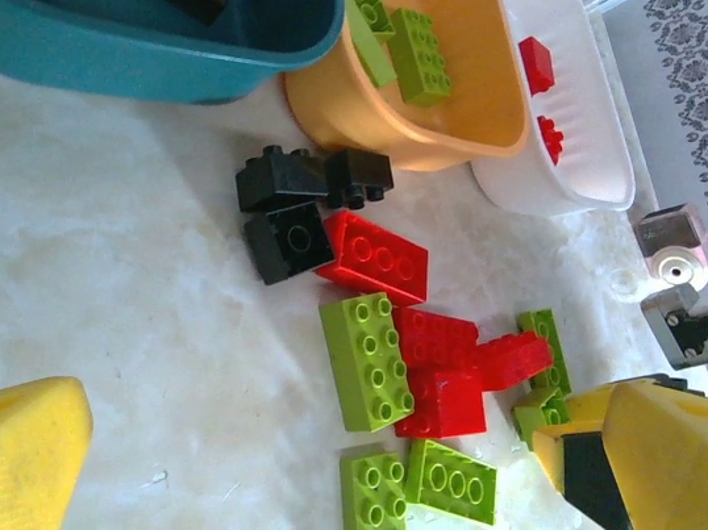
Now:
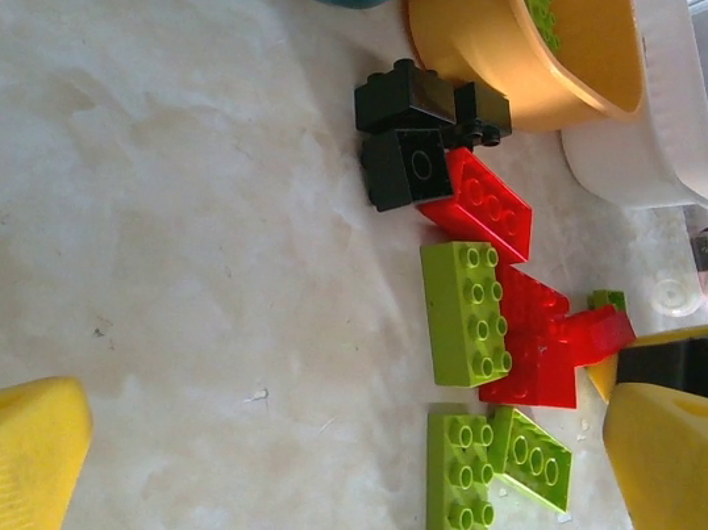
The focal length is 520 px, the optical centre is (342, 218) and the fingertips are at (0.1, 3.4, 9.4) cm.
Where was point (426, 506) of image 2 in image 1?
out of view
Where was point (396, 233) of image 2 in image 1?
[292, 299]
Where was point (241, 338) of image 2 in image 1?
[135, 431]
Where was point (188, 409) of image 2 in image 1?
[86, 505]
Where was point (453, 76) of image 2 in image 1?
[333, 143]
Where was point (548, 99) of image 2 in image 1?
[422, 152]
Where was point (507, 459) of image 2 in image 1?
[422, 489]
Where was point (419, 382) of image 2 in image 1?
[327, 432]
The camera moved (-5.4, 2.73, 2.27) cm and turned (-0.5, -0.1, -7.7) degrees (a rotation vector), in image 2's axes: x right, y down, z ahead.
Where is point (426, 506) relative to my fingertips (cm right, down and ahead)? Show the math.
In image 1: out of view, so can't triangulate
Depth ≈ 21.6 cm
Right of the camera = (x - centre x) × depth / focal length = (426 - 342) × 21.6 / 520 = 3.5 cm
Down from the camera = (y - centre y) × depth / focal length = (506 - 218) × 21.6 / 520 = 12.0 cm
From the fingertips = (right, down, depth) - fingertips = (3.5, 12.0, 21.6) - (0.1, 3.4, 9.4) = (3.4, 8.6, 12.2) cm
If I closed now, would that point be between the fingertips? no
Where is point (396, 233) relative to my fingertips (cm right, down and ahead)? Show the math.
In image 1: (292, 299)
Lens distortion: small
Corrected for the turn = (292, 299) rotated by (0.5, 0.1, 7.7) degrees = (283, 287)
Parallax in x = 283 - 396 = -113 px
Pixels from centre = 283 - 342 = -59 px
Depth = (focal length × move right - pixels from centre × move ahead) / parallax = (520 × (-5.4) - (-59) × 2.27) / (-113) = (-2808 - (-133.93)) / (-113) = -2674.07 / (-113) = 23.7 cm
Right of the camera = (x - centre x) × depth / focal length = (396 - 342) × 23.7 / 520 = 2.5 cm
Down from the camera = (y - centre y) × depth / focal length = (233 - 218) × 23.7 / 520 = 0.7 cm
From the fingertips = (right, down, depth) - fingertips = (2.5, 0.7, 23.7) - (0.1, 3.4, 9.4) = (2.4, -2.7, 14.3) cm
If I closed now, would that point be between the fingertips? no
